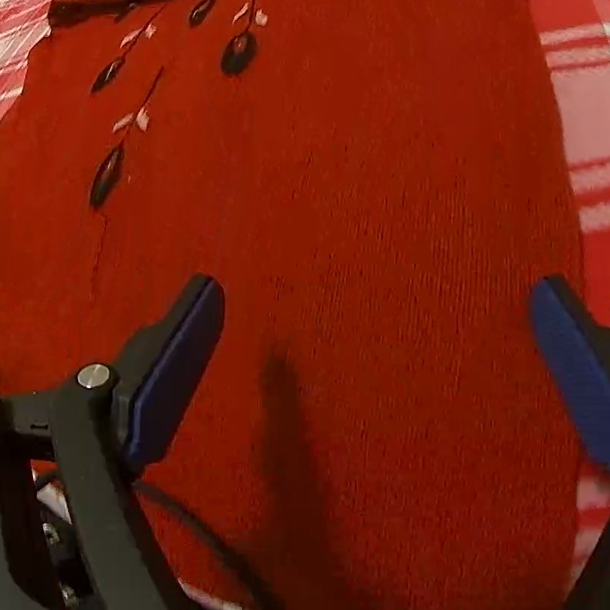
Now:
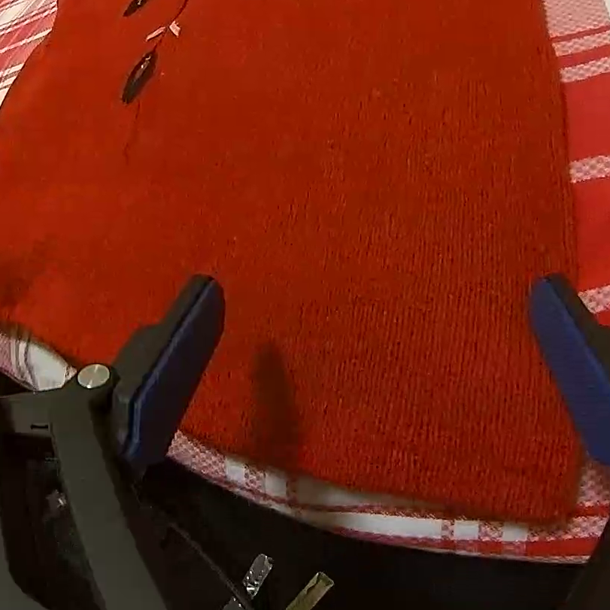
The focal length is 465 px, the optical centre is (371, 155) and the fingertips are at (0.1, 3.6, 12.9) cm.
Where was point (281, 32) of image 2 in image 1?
[258, 141]
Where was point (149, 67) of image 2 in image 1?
[116, 167]
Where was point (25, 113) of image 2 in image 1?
out of view
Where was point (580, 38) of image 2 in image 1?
[602, 169]
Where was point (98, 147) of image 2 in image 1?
[66, 257]
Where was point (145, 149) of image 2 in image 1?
[115, 272]
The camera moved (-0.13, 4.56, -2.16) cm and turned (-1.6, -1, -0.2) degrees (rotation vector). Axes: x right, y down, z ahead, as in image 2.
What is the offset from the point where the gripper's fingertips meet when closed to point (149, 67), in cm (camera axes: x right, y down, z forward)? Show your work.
Same point in image 1: (116, 167)
Lens distortion: too large to triangulate
Depth: about 22.2 cm
Right of the camera: about -11.7 cm
Down from the camera: about -4.7 cm
Offset = (right, down, depth) - fingertips = (-11.7, -4.7, 22.2) - (0.1, 3.6, 12.9) = (-11.8, -8.3, 9.3) cm
Is that point where the fingertips would close? no
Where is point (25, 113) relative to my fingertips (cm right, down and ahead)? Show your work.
Same point in image 1: out of view, so can't triangulate
Depth: about 24.0 cm
Right of the camera: about -22.5 cm
Down from the camera: about -2.7 cm
Offset = (right, down, depth) - fingertips = (-22.5, -2.7, 24.0) - (0.1, 3.6, 12.9) = (-22.6, -6.3, 11.1) cm
Is that point where the fingertips would close? no
